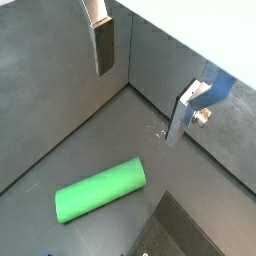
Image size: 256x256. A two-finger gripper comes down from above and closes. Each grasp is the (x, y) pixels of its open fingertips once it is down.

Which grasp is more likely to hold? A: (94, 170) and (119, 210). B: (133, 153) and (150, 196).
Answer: A

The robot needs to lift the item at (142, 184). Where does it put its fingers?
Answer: [[98, 171], [107, 213]]

